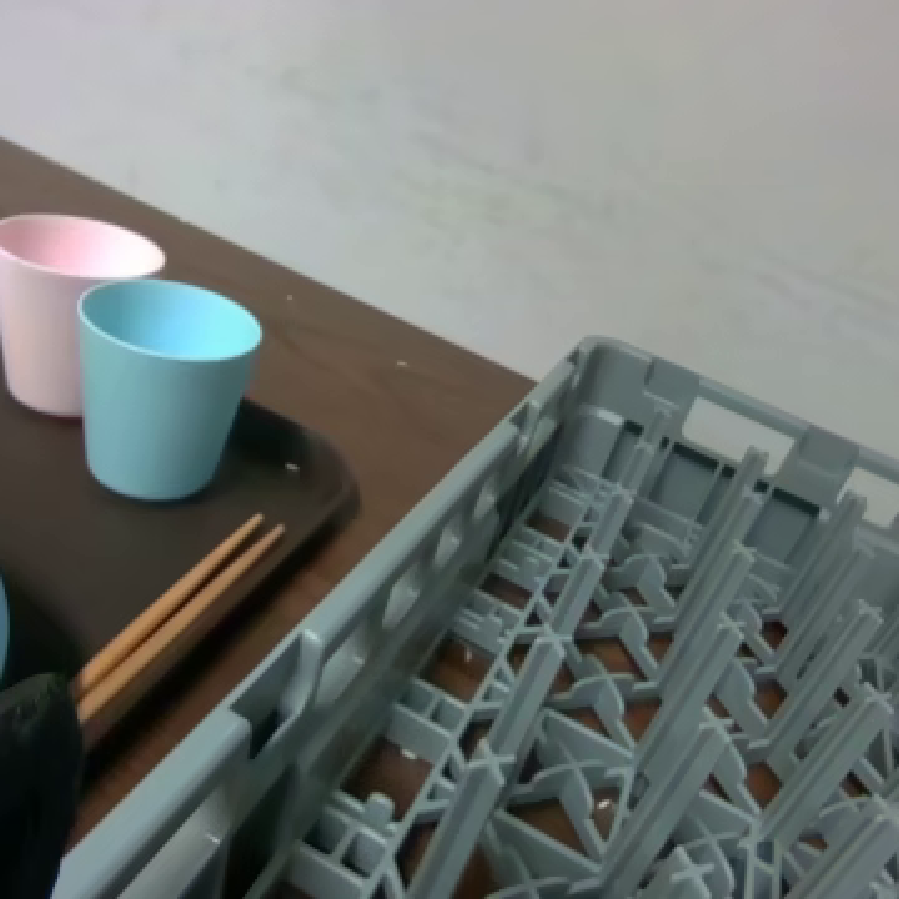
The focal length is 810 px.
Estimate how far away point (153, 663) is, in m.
0.29
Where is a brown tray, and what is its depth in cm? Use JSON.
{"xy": [91, 548], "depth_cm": 34.0}
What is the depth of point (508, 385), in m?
0.62
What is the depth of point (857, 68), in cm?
50.0
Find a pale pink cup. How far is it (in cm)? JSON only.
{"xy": [36, 303], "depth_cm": 36.0}
